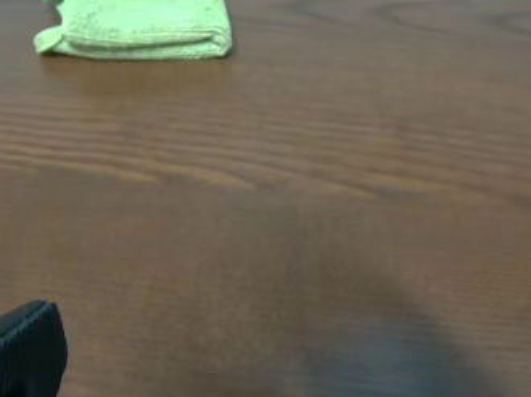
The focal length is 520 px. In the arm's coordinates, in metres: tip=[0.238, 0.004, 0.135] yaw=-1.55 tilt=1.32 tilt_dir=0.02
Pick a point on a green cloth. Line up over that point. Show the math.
Green cloth: pixel (140, 0)
Where the gripper would land: below the image
Error right in the image ~ -0.132 m
Error up in the image ~ 0.361 m
Image right, in the arm's axes = (cos(yaw), sin(yaw)) = (cos(-1.55), sin(-1.55)) = (0.021, -1.000)
Image up, in the arm's axes = (-sin(yaw), cos(yaw)) = (1.000, 0.021)
Move = error right * image right + error up * image up = -0.132 * (0.021, -1.000) + 0.361 * (1.000, 0.021) = (0.358, 0.140) m
Goal = tip + move = (0.238, 0.004) + (0.358, 0.140) = (0.596, 0.144) m
Distance to move = sqrt(0.358**2 + 0.140**2) = 0.384 m
Already lined up (within 0.02 m)? 0.384 >= 0.02, so no
